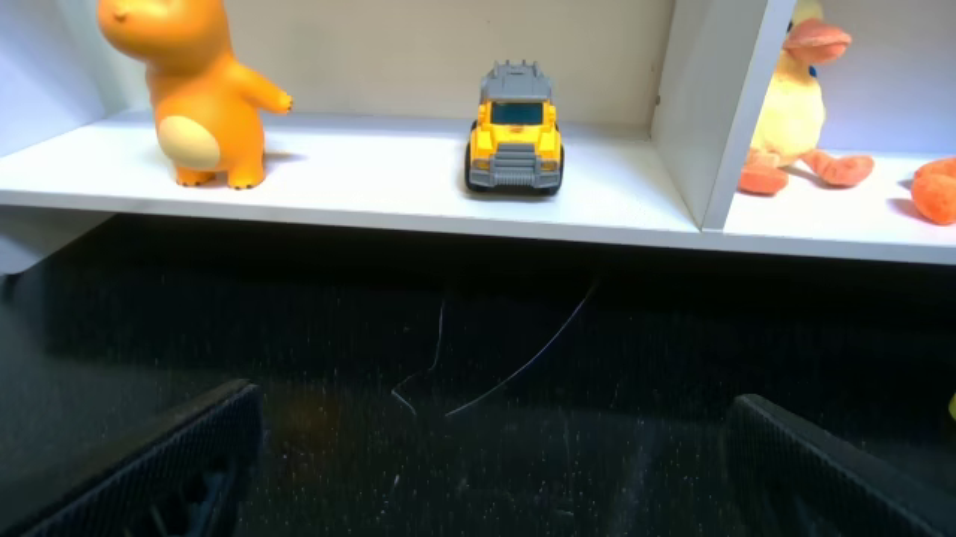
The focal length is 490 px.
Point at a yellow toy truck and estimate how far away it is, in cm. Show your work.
Location: (516, 149)
Endpoints: (472, 125), (557, 129)
Size in pixels = sqrt((557 - 472)^2 + (129 - 125)^2) = 85 px
Actual size ≈ 5.2 cm
Distance from the camera = focal length * actual size / size in pixels = 490 * 5.2 / 85 = 30.0 cm
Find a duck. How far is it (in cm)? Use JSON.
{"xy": [792, 120], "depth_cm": 32.1}
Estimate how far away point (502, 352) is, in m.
0.329
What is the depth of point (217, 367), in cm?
31.8
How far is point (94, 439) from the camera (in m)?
0.272
